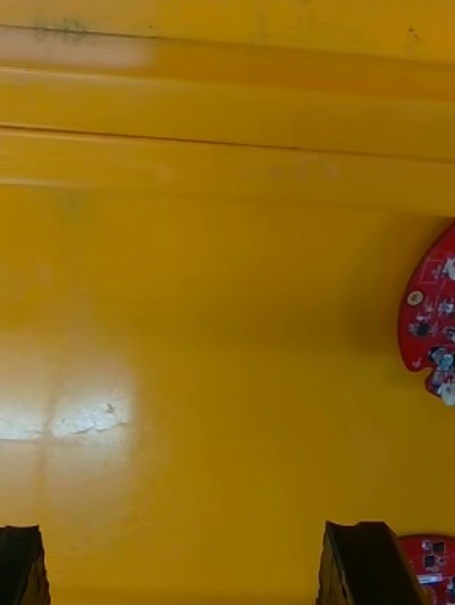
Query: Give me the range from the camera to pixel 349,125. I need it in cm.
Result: It's roughly 15.8 cm from the lens.
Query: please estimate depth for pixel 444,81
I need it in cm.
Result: I'd estimate 19.0 cm.
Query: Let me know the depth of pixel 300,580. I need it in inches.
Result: Close to 12.9 in.
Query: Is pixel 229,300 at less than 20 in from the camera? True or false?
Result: true
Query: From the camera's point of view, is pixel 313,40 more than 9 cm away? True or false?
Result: true
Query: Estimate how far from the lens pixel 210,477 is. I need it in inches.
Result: Close to 11.6 in.
